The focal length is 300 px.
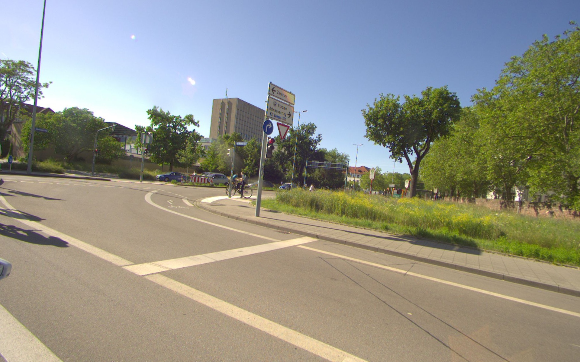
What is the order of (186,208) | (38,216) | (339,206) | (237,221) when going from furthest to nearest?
(339,206) → (186,208) → (237,221) → (38,216)

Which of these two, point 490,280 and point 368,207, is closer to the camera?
point 490,280

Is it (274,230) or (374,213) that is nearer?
(274,230)

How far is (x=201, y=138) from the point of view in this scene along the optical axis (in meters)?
55.2

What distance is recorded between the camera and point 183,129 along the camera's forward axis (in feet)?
183

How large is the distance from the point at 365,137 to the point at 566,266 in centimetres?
1936

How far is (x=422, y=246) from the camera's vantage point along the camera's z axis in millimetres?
9616

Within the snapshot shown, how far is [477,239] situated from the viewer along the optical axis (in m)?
11.2

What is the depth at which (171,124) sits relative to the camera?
5672 cm

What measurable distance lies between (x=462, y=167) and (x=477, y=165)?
175cm

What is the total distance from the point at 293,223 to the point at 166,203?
6319 millimetres

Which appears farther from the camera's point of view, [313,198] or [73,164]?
[73,164]

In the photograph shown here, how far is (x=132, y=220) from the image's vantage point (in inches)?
344

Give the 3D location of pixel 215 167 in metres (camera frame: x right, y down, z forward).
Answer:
(-16.15, -4.46, 63.84)

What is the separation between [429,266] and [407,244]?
207 cm

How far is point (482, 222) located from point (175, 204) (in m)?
13.3

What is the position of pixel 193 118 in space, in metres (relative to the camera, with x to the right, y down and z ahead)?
(-18.73, -12.97, 57.02)

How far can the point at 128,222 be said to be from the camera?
8293 millimetres

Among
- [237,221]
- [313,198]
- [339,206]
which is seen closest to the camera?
[237,221]

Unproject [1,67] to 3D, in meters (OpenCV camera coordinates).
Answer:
(-49.73, -20.11, 51.17)

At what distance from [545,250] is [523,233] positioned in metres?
1.73

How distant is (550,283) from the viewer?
679 cm

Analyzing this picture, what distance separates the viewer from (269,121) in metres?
12.1
